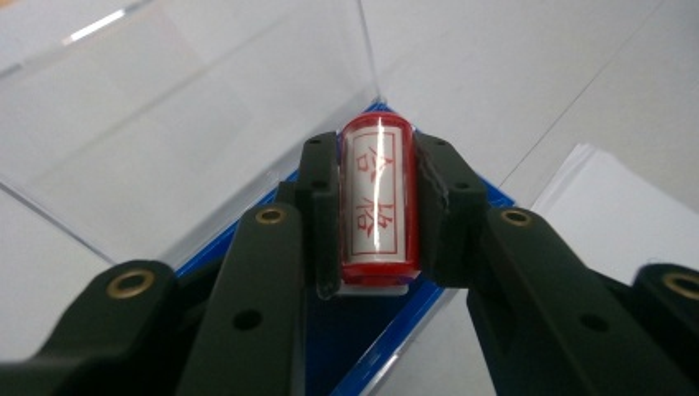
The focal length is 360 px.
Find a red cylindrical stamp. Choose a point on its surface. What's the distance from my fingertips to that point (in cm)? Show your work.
Where the fingertips would meet: at (365, 182), depth ≈ 10.8 cm
Red cylindrical stamp: at (376, 167), depth ≈ 10.2 cm
Ahead = object depth − fingertip depth = 10.2 − 10.8 = -0.6 cm
Right of the fingertips ≈ 0.3 cm
Down from the fingertips ≈ -0.4 cm
Total distance = √(ahead² + right² + down²) = √((-0.6)² + 0.3² + (-0.4)²) = 0.8 cm
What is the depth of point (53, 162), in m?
0.180
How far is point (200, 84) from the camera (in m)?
0.205
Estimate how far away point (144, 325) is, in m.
0.053
